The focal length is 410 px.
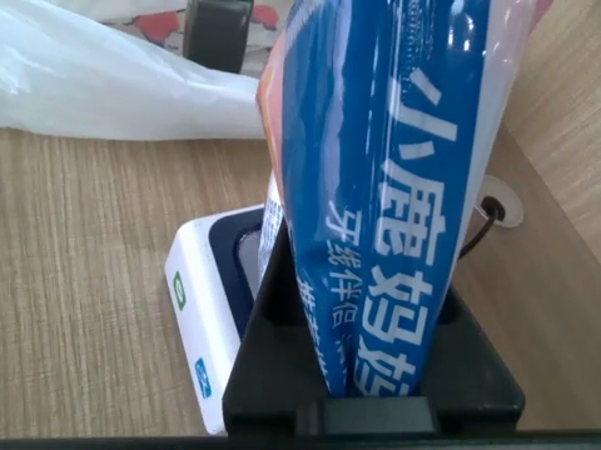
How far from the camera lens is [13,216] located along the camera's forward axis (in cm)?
22.0

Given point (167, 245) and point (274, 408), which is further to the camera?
point (167, 245)

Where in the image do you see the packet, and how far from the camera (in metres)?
[393,188], 0.053 metres

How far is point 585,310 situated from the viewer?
1.075 ft

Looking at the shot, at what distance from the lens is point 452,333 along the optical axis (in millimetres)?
78

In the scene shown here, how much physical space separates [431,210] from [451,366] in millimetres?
34

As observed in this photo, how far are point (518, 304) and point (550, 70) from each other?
8.99 inches

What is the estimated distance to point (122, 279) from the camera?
22.2 centimetres

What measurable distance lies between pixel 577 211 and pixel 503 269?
0.374ft

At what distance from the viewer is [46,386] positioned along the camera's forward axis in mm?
186

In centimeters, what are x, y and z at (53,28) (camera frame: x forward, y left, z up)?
(18.8, 11.3, 9.0)

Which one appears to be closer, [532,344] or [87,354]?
[87,354]

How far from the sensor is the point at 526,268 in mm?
332

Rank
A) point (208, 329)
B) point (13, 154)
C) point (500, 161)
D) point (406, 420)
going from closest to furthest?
point (406, 420) < point (208, 329) < point (13, 154) < point (500, 161)

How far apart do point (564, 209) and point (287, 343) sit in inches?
15.56

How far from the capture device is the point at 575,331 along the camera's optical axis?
1.026ft

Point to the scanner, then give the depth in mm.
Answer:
[207, 311], 174 mm

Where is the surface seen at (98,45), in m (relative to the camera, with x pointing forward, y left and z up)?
(0.193, 0.095, 0.084)

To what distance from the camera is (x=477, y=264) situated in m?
0.317
